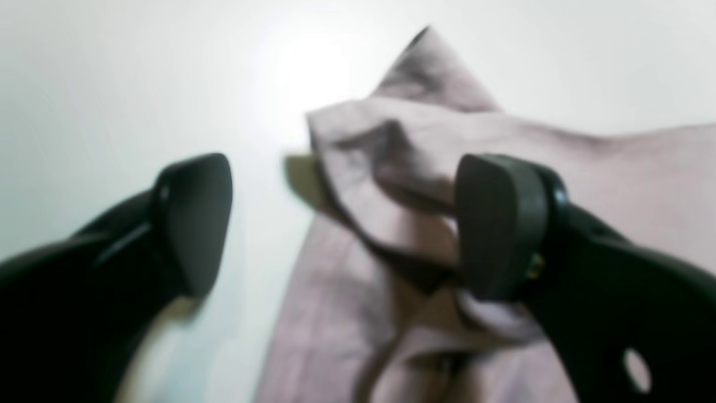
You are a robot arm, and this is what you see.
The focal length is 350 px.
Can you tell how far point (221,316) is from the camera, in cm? It's about 11.8 centimeters away.
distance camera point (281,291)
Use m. About 0.124 meters.
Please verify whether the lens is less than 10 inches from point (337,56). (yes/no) yes
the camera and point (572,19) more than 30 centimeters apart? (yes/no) no
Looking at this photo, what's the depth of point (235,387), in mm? About 115 millimeters from the camera.
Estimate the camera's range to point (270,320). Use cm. Maybe 12.1 centimeters.
